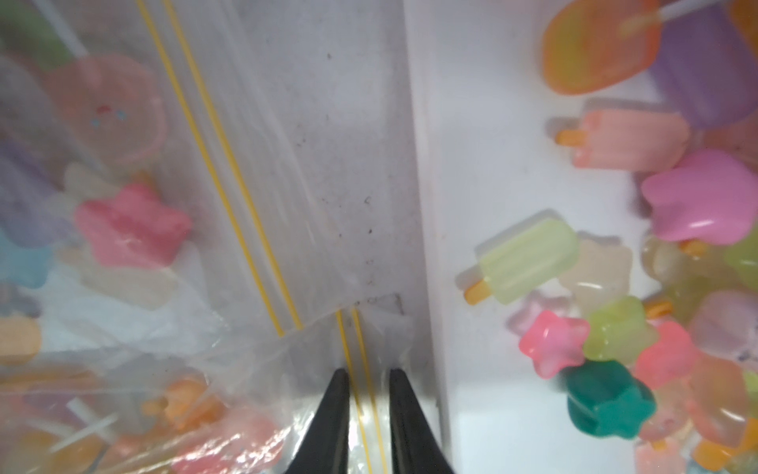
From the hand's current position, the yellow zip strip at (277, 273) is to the left.
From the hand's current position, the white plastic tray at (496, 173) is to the right.
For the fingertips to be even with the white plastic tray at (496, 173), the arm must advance 1.2 centimeters.
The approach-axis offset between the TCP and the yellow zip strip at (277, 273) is 0.6 centimeters.
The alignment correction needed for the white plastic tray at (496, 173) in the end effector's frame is 3.5 centimeters right and 6.8 centimeters up.
